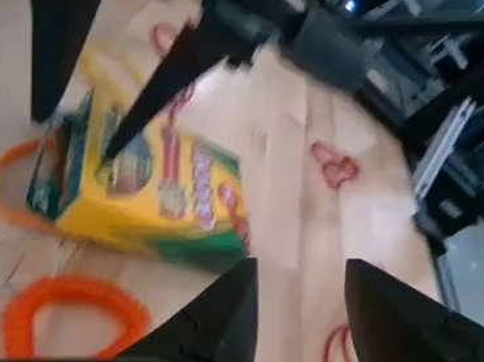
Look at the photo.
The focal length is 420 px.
Suppose the orange coil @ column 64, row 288 stays put and the gripper edges right from the camera's view. Does the gap between them shrink? no
To open up the sideways distance to the orange coil, should the arm shift right or left as seen by the wrist camera? right
To push the Crayola crayon box @ column 156, row 205 off the farther of the photo's left and right edges, which side of it do I poke, left or right? left
